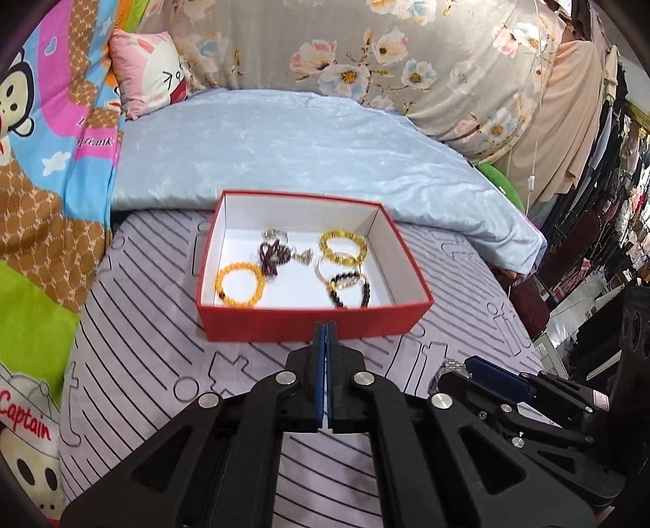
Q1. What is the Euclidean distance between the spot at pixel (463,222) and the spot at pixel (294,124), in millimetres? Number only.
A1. 532

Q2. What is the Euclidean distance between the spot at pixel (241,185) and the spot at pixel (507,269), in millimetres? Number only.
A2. 653

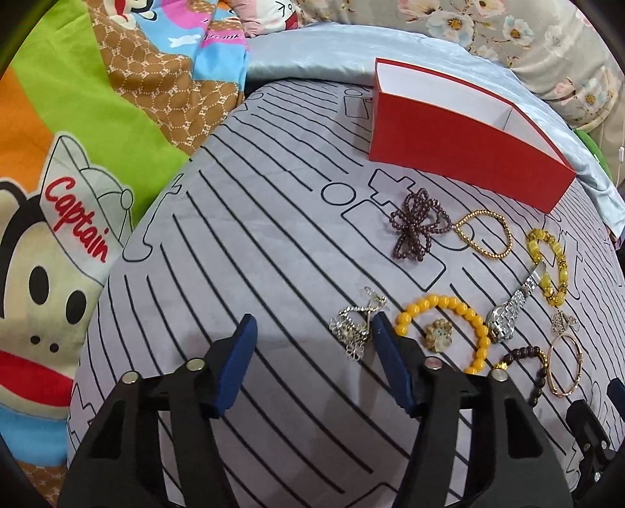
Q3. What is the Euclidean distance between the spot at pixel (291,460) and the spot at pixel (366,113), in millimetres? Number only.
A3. 331

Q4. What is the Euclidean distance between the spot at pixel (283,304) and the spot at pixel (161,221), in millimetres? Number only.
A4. 117

